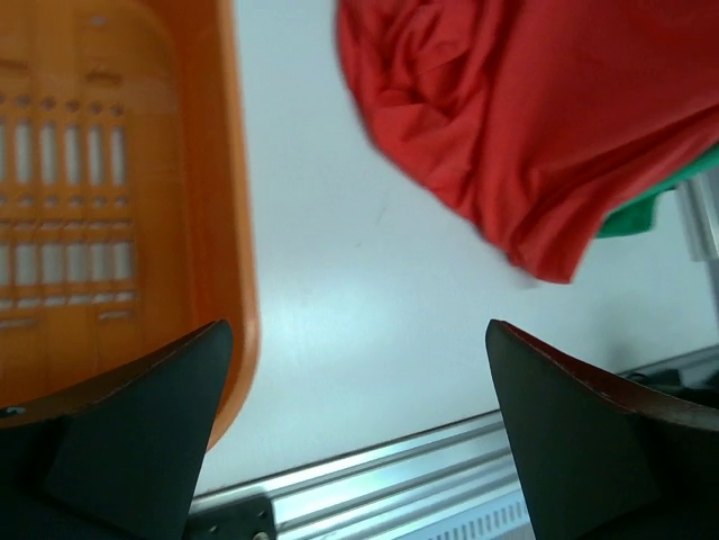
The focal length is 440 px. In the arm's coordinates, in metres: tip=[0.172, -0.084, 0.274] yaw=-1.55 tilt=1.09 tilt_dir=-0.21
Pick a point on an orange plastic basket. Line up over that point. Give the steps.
Orange plastic basket: pixel (126, 241)
Going straight down, the gripper lands at: (240, 337)
Gap right in the image ≈ -0.095 m
Gap up in the image ≈ 0.076 m
Image right, in the arm's axes = (cos(yaw), sin(yaw)) = (cos(-1.55), sin(-1.55)) = (0.021, -1.000)
Image up, in the arm's axes = (-sin(yaw), cos(yaw)) = (1.000, 0.021)
Move = gap right × image right + gap up × image up = -0.095 × (0.021, -1.000) + 0.076 × (1.000, 0.021) = (0.074, 0.097) m
Target = tip + move = (0.172, -0.084) + (0.074, 0.097) = (0.246, 0.013) m
Distance to move = √(0.074² + 0.097²) = 0.122 m
Lined up already (within 0.02 m)? 0.122 ≥ 0.02, so no
